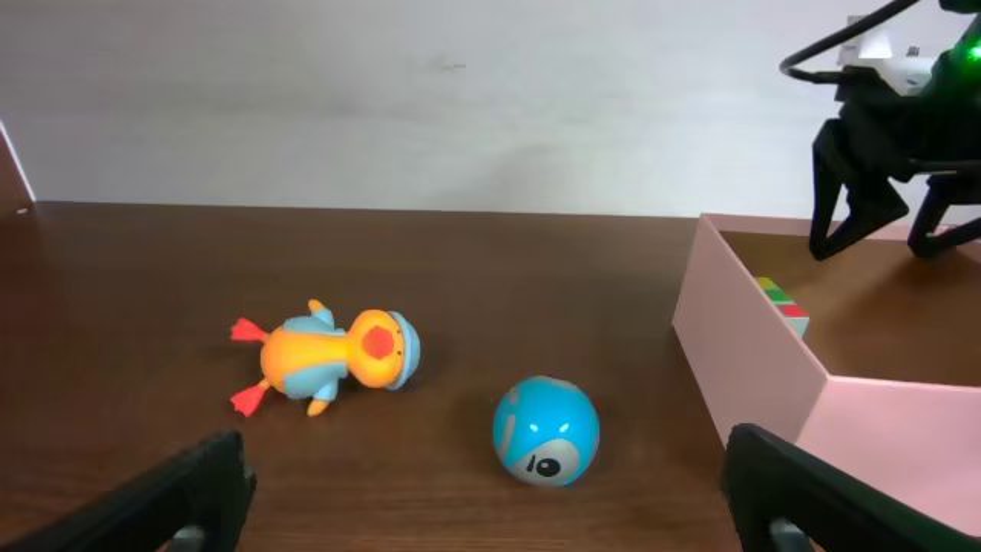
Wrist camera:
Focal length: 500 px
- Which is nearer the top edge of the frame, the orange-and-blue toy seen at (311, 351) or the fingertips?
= the orange-and-blue toy seen at (311, 351)
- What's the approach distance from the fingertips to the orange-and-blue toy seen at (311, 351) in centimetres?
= 18.8
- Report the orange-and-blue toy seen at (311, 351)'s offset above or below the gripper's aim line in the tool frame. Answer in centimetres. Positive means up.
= -10.7
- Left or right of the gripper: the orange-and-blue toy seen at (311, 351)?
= left
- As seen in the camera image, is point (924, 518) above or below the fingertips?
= below
